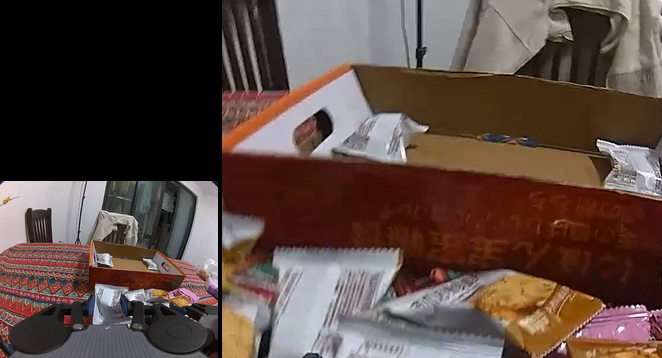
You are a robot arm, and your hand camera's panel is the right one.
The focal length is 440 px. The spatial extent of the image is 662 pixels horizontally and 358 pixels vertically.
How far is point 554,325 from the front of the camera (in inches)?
6.65

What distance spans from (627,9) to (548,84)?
2.575 ft

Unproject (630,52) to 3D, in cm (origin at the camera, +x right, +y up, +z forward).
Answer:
(48.1, 34.1, 104.2)

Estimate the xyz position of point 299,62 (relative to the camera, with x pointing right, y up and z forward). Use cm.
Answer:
(-43.1, 37.2, 129.7)

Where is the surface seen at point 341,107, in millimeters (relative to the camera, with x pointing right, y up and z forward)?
(-90, 67, 396)

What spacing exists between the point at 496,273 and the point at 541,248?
1.17 inches

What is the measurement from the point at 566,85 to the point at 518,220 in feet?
0.744

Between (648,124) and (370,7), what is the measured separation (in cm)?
161.9

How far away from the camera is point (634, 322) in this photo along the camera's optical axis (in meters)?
0.183

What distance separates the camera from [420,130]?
1.326 feet

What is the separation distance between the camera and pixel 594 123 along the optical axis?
0.409 metres

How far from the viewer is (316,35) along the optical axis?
1382 mm

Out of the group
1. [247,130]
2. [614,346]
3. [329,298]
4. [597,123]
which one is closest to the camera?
[614,346]

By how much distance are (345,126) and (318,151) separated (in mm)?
60

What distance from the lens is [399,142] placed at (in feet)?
1.206

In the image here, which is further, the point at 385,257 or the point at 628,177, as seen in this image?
the point at 628,177

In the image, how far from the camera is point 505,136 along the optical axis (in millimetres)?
430

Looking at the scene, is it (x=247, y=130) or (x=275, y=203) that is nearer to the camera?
(x=275, y=203)

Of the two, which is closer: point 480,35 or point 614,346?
point 614,346

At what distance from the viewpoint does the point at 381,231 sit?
0.238 metres

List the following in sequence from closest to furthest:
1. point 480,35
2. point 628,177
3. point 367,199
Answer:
1. point 367,199
2. point 628,177
3. point 480,35

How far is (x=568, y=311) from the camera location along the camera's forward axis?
0.581 feet

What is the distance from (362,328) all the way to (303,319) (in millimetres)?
50
